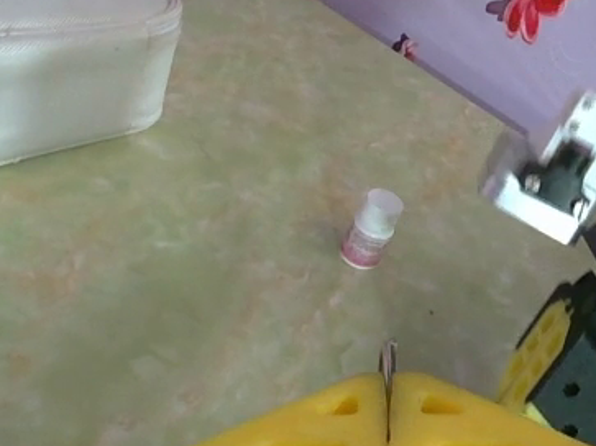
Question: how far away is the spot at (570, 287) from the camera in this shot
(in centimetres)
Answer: 26.3 centimetres

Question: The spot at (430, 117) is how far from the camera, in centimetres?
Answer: 65.6 centimetres

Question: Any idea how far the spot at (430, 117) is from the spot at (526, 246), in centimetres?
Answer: 19.3 centimetres

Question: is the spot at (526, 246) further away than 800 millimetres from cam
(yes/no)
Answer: no

